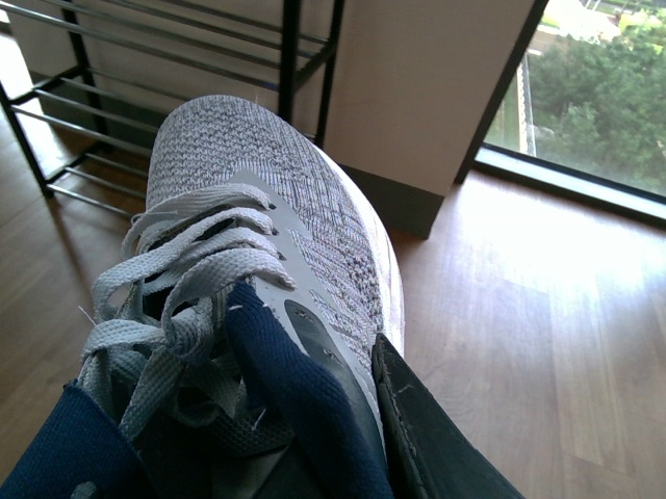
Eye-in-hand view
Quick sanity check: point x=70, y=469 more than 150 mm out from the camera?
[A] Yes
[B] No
B
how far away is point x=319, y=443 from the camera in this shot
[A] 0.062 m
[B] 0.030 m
A
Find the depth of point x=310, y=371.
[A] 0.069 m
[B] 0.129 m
A
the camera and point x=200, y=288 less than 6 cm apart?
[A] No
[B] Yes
A
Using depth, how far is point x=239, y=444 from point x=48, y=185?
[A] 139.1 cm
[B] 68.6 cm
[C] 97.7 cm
C
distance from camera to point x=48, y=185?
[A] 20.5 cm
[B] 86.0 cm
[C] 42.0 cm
B
